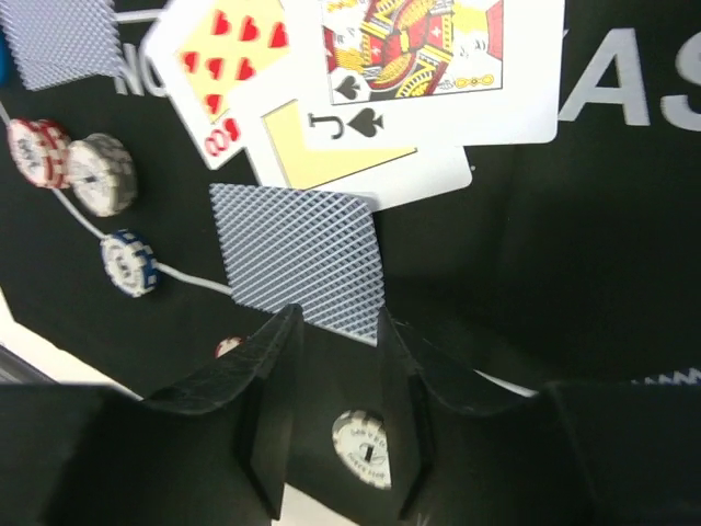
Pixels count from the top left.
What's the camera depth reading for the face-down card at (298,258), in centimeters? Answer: 18.7 centimetres.
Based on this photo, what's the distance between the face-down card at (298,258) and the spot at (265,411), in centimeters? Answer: 10.6 centimetres.
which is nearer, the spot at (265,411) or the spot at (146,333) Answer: The spot at (265,411).
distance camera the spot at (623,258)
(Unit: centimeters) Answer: 12.1 centimetres.
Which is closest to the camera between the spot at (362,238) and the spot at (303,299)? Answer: The spot at (362,238).
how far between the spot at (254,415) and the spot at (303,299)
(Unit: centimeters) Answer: 12.0 centimetres.
